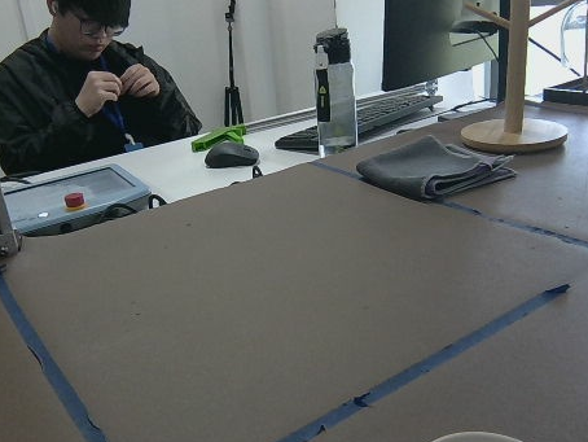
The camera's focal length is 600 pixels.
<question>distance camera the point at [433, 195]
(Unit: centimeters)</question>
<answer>Around 61.9 cm.</answer>
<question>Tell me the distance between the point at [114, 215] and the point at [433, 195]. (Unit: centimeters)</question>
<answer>Estimated: 53.2 cm.</answer>
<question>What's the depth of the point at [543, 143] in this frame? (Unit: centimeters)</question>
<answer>Roughly 73.9 cm from the viewpoint.</answer>
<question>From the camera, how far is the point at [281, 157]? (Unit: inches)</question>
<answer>Roughly 47.1 in.</answer>
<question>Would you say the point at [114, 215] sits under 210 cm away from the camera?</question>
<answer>yes</answer>
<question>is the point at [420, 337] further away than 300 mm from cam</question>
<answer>yes</answer>
